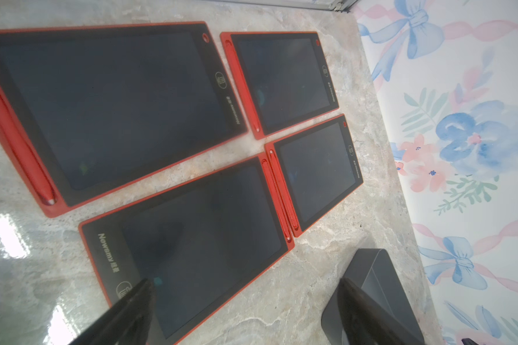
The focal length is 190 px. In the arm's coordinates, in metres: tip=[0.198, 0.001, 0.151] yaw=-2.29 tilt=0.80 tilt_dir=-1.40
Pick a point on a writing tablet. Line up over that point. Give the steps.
Writing tablet: at (198, 237)
Where the gripper would land: (177, 240)
Gap right in the picture ≈ 0.023 m
Gap up in the picture ≈ 0.000 m
Picture right, in the arm's axes = (cos(yaw), sin(yaw)) = (cos(-2.29), sin(-2.29)) = (-0.659, -0.752)
Picture up, in the arm's axes = (-sin(yaw), cos(yaw)) = (0.752, -0.659)
Move = gap right × picture right + gap up × picture up = 0.023 × (-0.659, -0.752) + 0.000 × (0.752, -0.659) = (-0.015, -0.017) m
Goal = tip + move = (0.198, 0.001) + (-0.015, -0.017) = (0.183, -0.016) m
Distance to move = √((-0.015)² + (-0.017)²) = 0.023 m
Lined up to begin with (within 0.02 m)? 0.023 ≥ 0.02, so no
